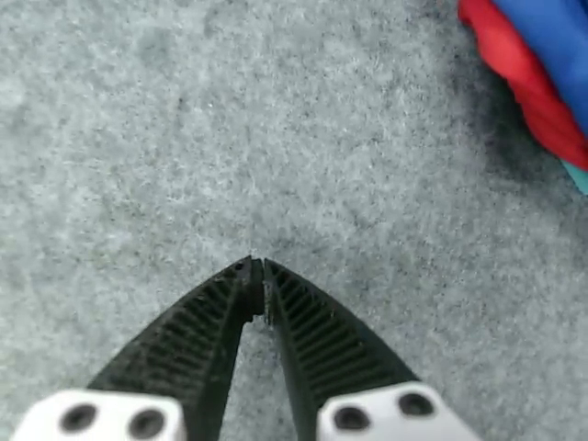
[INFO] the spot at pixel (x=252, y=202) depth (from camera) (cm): 14.6
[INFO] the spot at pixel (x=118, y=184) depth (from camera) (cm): 14.2
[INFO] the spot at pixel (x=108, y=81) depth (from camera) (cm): 14.3
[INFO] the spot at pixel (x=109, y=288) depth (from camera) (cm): 14.1
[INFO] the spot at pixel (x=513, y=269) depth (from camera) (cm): 15.5
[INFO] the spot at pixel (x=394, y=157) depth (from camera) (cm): 15.2
